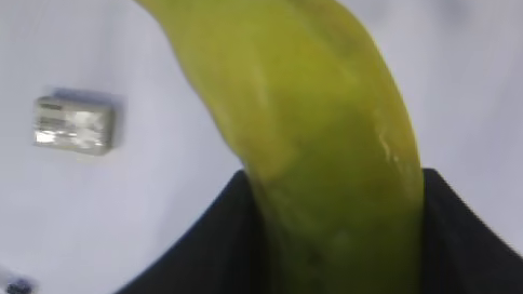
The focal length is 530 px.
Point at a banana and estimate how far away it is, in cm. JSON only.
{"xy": [289, 75], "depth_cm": 8.7}
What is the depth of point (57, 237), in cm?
26.3
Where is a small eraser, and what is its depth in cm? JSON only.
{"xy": [66, 125], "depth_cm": 25.7}
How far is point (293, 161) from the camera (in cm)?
8.9
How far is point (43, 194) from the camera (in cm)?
26.1
